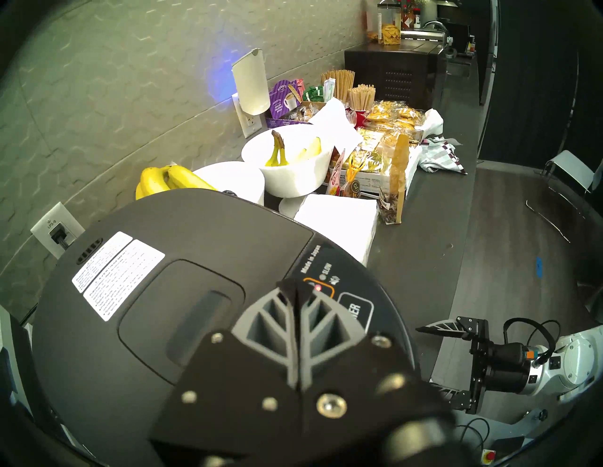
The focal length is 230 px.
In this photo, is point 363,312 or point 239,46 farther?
point 239,46

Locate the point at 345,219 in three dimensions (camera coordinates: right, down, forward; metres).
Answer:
(0.097, -0.027, 0.489)

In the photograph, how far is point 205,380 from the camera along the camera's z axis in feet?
0.196

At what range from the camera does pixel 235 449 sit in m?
0.041

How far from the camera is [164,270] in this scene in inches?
5.22

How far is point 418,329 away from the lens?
37.4 cm

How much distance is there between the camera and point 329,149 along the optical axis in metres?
0.498

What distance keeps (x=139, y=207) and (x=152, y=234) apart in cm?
5.5

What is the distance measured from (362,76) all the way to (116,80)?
2.769 ft

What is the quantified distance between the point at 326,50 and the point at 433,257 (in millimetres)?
831

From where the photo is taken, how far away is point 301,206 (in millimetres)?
541

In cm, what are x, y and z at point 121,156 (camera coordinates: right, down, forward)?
(-33.9, -14.4, 38.7)

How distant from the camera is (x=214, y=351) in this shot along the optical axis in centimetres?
7.1

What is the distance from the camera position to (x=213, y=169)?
0.501 meters

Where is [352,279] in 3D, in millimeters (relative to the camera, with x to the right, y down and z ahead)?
(29, 26, 124)

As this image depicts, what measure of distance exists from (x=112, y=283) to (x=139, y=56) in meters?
0.448

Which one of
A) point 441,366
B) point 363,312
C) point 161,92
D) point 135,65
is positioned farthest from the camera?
point 441,366

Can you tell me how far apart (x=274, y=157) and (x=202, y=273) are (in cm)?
38.6

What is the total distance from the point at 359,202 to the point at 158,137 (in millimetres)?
450

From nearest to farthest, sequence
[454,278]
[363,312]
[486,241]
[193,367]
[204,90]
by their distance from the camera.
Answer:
[193,367]
[363,312]
[454,278]
[204,90]
[486,241]

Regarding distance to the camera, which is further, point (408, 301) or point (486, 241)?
point (486, 241)

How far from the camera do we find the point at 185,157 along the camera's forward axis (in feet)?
1.640

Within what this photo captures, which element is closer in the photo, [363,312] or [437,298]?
[363,312]
